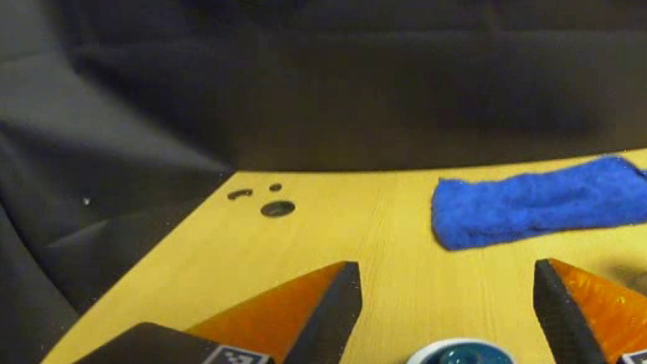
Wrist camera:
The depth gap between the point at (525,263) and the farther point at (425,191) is 21 cm.
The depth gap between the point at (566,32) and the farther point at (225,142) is 27 cm.
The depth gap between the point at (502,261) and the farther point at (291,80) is 16 cm.
